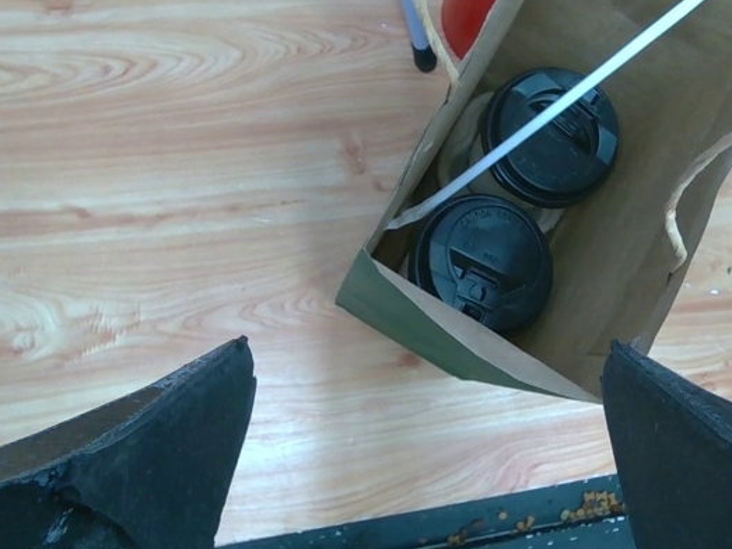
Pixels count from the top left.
What's the camera depth reading for the white straw seen at 620,59? Answer: 28.0 cm.
Depth reading at point 109,450? Answer: 8.6 cm.
Guess how far point 522,105 is from the lens. Answer: 37.1 cm.
distance from camera to point 290,45? Answer: 50.8 cm.
In this picture, how far from the camera is point 261,524? Answer: 45.7 cm.
Point 161,213 further away than point 519,188? Answer: Yep.
